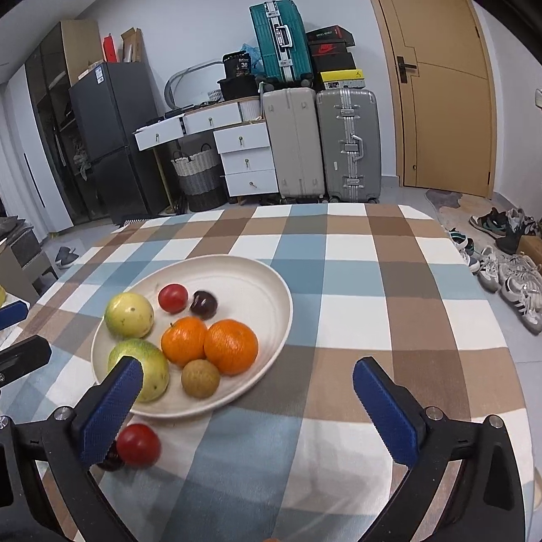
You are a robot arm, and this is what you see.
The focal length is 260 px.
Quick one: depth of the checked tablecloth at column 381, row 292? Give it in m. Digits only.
0.234
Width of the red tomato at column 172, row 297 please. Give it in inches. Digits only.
1.3
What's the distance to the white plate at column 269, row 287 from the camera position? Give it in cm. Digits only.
25.3
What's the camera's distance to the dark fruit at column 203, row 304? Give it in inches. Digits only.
9.3
